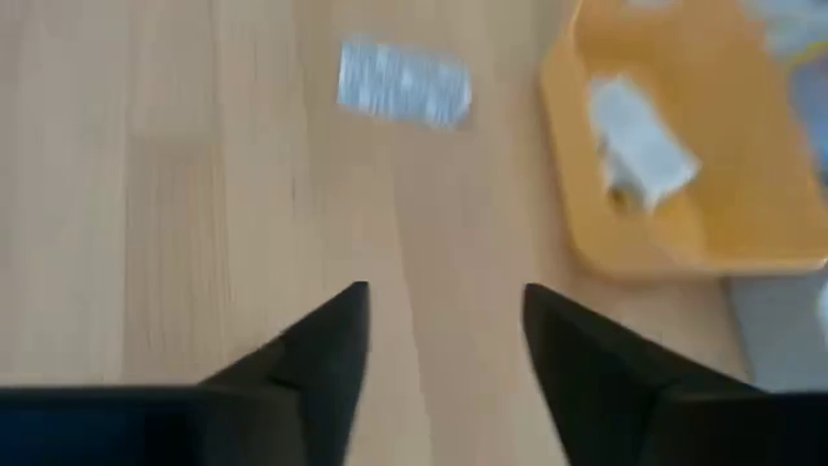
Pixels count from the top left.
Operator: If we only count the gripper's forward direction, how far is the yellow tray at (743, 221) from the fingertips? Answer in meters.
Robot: 0.184 meters
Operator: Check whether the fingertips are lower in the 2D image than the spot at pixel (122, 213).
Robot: yes
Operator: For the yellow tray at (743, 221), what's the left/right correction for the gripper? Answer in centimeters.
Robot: 22.5 centimeters right
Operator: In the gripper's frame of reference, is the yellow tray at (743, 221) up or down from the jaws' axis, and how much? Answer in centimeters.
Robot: 4.3 centimeters down
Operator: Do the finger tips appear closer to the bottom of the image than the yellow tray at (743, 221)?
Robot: yes
